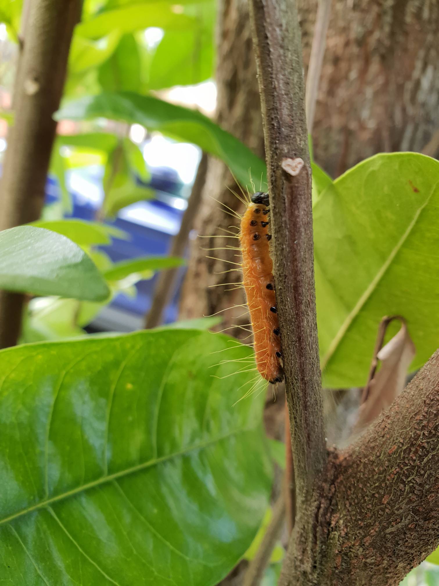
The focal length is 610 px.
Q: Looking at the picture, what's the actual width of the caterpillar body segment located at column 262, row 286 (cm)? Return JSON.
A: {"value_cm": 0.6}
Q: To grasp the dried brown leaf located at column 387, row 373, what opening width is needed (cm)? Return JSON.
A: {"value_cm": 0.7}
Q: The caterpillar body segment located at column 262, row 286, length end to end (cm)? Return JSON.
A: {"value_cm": 3.6}
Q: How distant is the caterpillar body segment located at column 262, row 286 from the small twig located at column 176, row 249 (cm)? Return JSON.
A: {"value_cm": 13.0}
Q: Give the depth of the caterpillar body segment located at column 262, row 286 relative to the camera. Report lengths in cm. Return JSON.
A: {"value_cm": 11.1}
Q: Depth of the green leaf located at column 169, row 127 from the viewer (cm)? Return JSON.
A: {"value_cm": 14.9}
